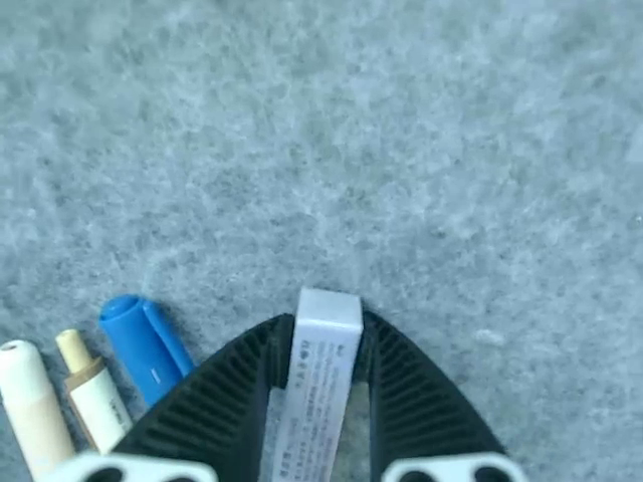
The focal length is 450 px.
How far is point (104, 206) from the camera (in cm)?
11.2
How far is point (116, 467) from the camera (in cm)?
7.0
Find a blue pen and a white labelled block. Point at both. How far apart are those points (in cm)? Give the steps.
Blue pen: pixel (146, 346), depth ≈ 11.4 cm
White labelled block: pixel (319, 395), depth ≈ 10.8 cm
Gap in the image plane ≈ 4.5 cm
Depth gap = 11.4 − 10.8 = 0.6 cm
Straight-line distance = √(gap in the image plane² + depth gap²) = √(4.5² + 0.6²) = 4.5 cm
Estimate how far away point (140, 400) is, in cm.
13.3
